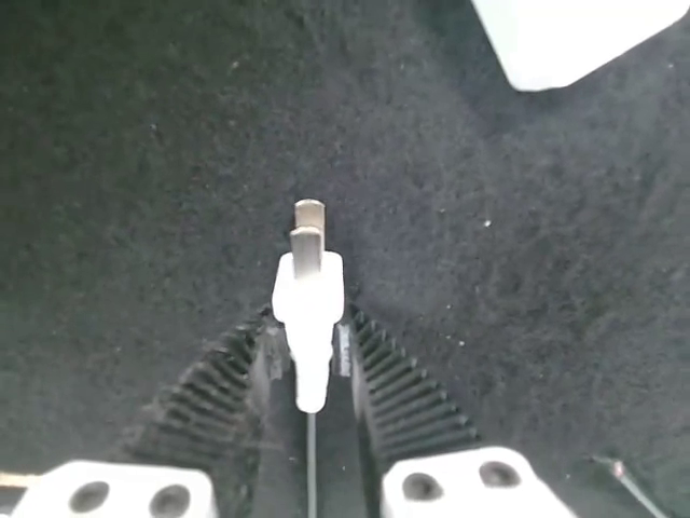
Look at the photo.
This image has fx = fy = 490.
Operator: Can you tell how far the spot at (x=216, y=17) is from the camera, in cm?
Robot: about 10.0 cm
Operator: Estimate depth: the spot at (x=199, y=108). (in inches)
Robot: about 4.2 in
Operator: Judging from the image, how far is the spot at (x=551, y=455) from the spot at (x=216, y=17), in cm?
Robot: about 14.5 cm
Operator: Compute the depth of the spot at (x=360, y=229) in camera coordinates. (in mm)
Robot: about 117 mm
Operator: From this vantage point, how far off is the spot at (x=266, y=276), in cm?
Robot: about 11.9 cm
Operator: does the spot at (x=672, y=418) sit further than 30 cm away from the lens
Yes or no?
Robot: no
